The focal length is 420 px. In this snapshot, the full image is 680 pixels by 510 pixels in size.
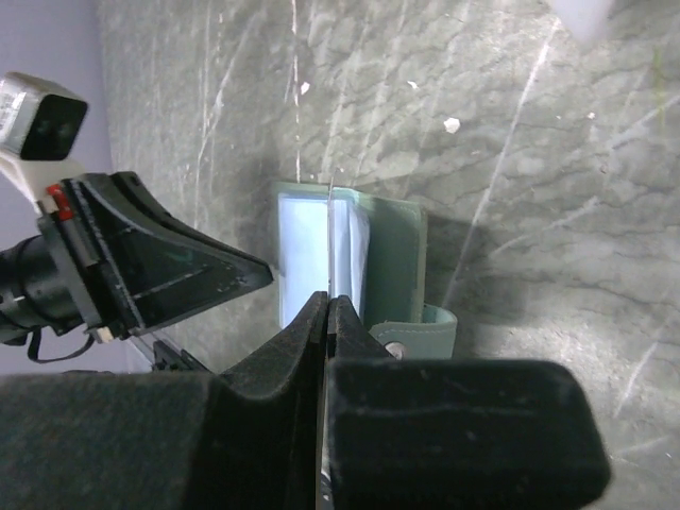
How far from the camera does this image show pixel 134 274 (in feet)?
0.817

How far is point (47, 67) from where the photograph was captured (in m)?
0.593

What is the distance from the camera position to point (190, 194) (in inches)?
16.29

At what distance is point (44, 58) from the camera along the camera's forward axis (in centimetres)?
59.0

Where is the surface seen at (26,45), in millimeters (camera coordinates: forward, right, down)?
(577, -449, -288)

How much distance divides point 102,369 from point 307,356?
0.756m

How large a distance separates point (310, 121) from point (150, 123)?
315 mm

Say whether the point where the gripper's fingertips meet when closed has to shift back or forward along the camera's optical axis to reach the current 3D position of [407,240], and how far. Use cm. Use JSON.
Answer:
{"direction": "forward", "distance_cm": 2.8}

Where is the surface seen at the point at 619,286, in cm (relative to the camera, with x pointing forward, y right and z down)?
(13.8, 9.1, 1.1)

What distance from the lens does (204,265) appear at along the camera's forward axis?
0.839 feet

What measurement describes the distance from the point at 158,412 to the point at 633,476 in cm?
17.1

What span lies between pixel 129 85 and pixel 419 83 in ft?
1.556

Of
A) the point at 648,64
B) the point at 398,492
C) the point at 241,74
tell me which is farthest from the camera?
the point at 241,74

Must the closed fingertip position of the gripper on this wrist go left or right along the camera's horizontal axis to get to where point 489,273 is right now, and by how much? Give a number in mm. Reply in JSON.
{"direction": "right", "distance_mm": 62}

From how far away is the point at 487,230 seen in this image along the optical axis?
0.568 ft

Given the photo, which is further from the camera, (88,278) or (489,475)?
(88,278)

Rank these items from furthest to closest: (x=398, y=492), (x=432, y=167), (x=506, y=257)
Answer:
(x=432, y=167), (x=506, y=257), (x=398, y=492)

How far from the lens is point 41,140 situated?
0.236 meters

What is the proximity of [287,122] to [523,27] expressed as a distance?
0.522ft

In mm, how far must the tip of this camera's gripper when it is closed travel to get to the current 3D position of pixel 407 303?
42

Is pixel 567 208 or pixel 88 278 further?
pixel 88 278

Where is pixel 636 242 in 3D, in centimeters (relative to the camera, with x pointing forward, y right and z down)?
(13.3, 9.3, -0.3)

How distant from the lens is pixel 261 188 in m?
0.307

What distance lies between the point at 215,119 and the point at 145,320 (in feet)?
0.605

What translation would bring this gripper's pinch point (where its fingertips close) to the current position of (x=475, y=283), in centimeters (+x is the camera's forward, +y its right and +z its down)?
(3.1, 5.8, -0.3)

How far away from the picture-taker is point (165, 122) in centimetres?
44.3

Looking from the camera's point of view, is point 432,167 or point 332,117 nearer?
point 432,167
